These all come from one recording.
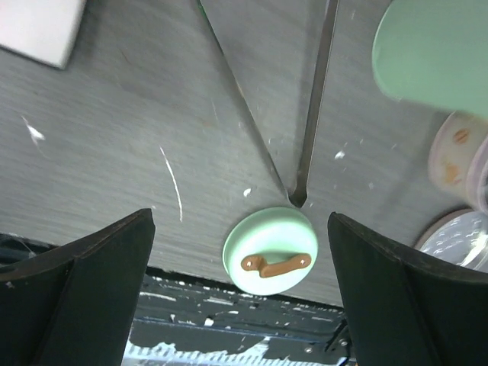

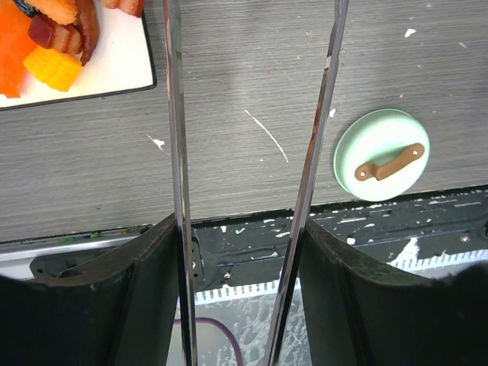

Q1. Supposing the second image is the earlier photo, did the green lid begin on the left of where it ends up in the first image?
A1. no

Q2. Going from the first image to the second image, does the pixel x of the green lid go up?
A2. yes

